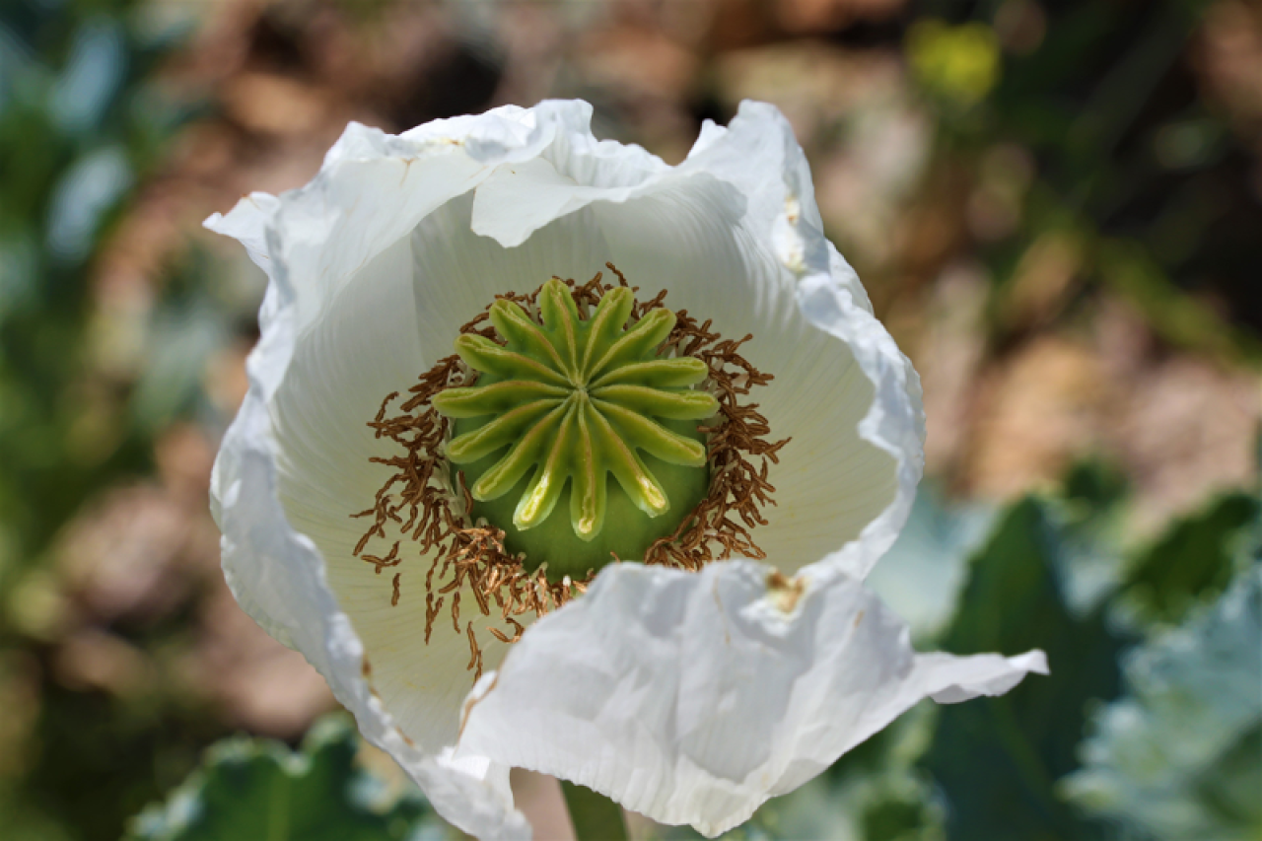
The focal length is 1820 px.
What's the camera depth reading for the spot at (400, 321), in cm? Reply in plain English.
16.4 cm or so.

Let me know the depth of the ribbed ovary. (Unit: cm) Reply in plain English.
Its depth is about 16.1 cm.

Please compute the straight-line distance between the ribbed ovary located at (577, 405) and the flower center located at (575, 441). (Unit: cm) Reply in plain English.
It's about 0.4 cm.

